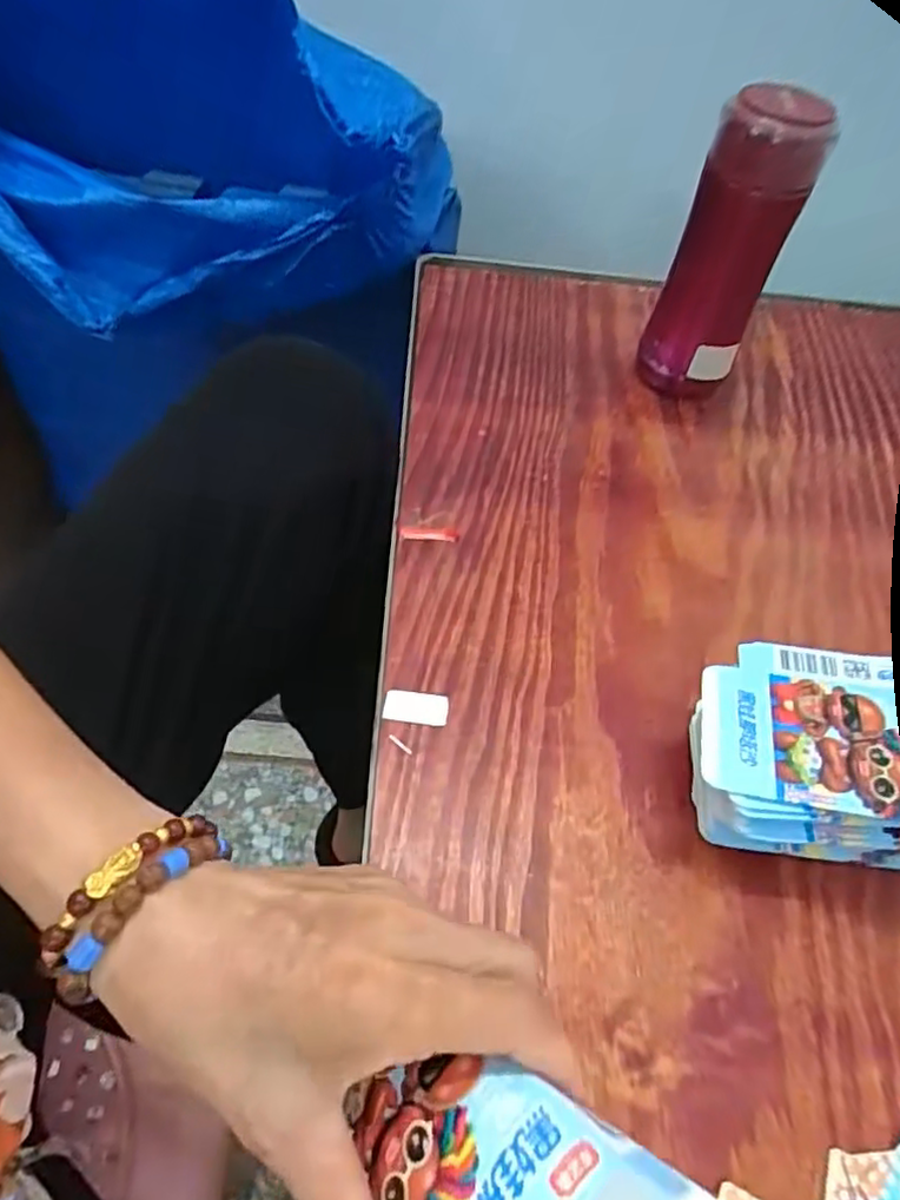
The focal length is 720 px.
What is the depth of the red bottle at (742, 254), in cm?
48.2
